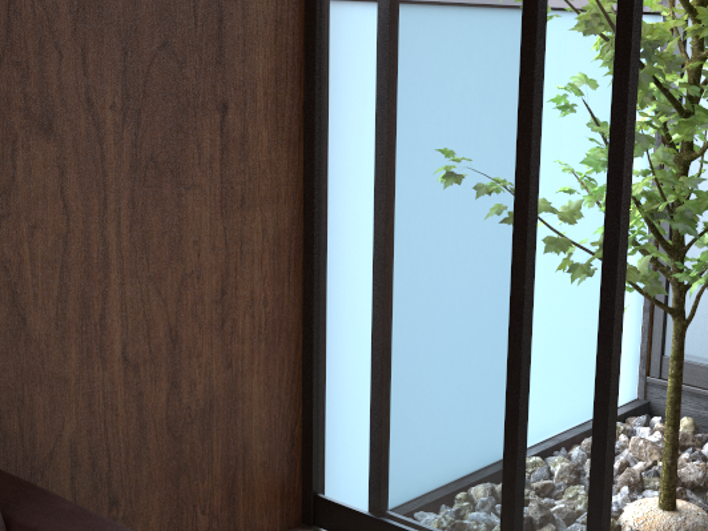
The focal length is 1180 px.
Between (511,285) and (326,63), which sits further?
(326,63)

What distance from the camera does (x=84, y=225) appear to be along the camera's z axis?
282 cm

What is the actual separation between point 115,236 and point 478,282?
898 mm

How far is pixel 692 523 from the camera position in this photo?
3795mm

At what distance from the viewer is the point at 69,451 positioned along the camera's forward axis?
2892mm

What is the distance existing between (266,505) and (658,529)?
130cm

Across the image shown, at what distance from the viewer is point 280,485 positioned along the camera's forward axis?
3.45 metres

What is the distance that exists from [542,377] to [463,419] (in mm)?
259

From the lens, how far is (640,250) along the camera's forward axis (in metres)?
3.85

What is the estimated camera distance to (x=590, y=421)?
285 cm

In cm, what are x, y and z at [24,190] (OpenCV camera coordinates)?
(-73, -17, 270)

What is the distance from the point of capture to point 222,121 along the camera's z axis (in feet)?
10.1

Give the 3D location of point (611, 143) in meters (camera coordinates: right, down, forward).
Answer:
(0.59, -0.28, 2.68)

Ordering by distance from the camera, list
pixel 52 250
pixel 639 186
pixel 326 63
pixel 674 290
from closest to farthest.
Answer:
1. pixel 52 250
2. pixel 326 63
3. pixel 639 186
4. pixel 674 290

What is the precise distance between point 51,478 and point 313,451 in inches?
33.2

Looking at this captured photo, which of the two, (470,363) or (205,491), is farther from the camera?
(205,491)

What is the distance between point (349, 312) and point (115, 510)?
0.81m

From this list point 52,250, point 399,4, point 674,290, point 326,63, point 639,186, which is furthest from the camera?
point 674,290

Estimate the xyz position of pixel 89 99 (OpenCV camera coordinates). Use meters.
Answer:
(-0.61, -0.38, 2.78)

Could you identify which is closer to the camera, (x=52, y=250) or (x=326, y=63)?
(x=52, y=250)

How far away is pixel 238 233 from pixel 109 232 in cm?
41

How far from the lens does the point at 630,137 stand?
267 centimetres

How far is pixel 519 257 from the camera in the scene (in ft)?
9.35
